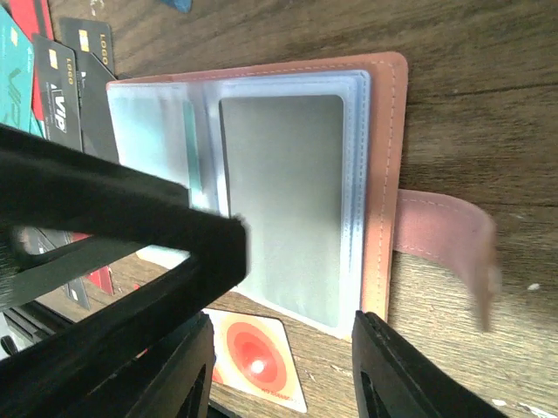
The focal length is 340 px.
From the camera, how far is the spot at (407, 268) in cm?
12

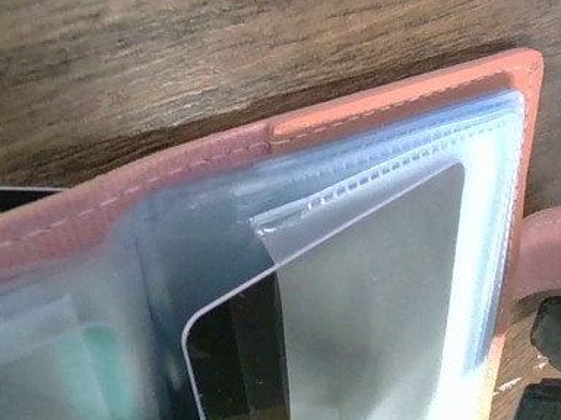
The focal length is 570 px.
From the camera, how far is the spot at (319, 376) in cm?
9

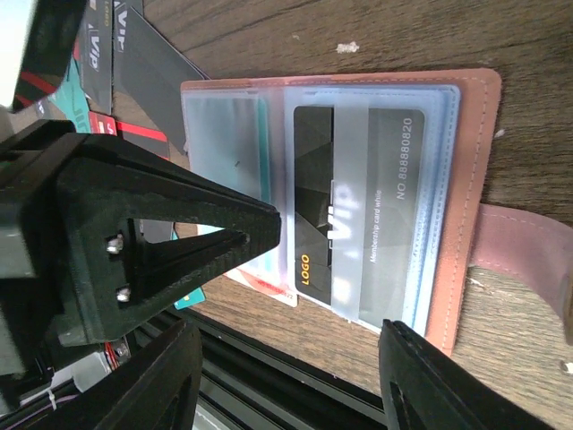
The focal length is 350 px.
From the camera, how far is the spot at (512, 28) in cm?
10

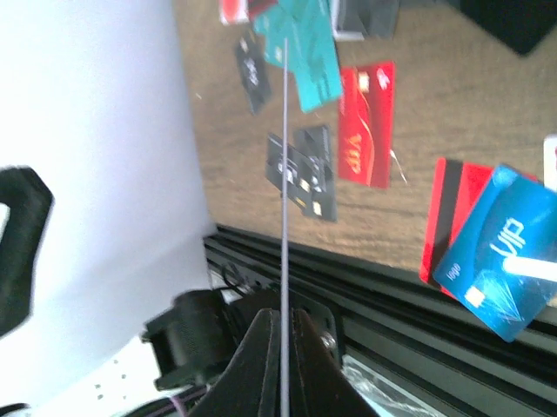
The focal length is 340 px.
From the camera, how far is the spot at (253, 234) in cm?
50

